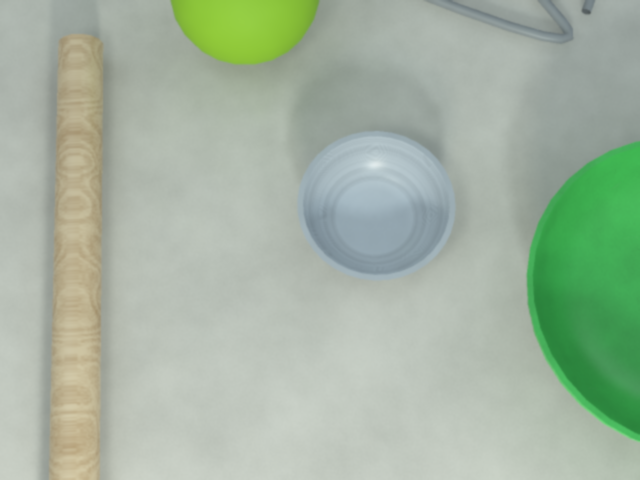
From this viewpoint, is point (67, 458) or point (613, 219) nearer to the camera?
point (67, 458)

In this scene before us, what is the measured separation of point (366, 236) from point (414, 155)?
50 millimetres

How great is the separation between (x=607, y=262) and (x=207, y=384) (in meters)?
0.221

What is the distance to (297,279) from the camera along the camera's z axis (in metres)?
0.588

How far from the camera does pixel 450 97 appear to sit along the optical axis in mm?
621

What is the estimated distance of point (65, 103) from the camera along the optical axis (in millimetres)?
592

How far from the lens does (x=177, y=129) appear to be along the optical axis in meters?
0.614

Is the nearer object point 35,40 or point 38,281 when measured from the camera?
point 38,281

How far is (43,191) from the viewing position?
0.603 metres

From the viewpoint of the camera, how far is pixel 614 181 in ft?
1.907

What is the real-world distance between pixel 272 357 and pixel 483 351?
0.110 metres

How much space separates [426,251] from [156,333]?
0.148m

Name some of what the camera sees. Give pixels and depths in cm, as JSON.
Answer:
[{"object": "bowl", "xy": [376, 205], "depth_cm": 59.7}]

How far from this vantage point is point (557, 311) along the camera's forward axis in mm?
570

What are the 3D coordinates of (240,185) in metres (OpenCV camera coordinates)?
(-0.044, -0.030, 0.604)

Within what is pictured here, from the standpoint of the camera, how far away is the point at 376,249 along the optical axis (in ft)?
1.934

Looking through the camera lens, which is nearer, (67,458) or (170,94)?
(67,458)

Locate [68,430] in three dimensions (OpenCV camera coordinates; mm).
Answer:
(-123, 93, 538)
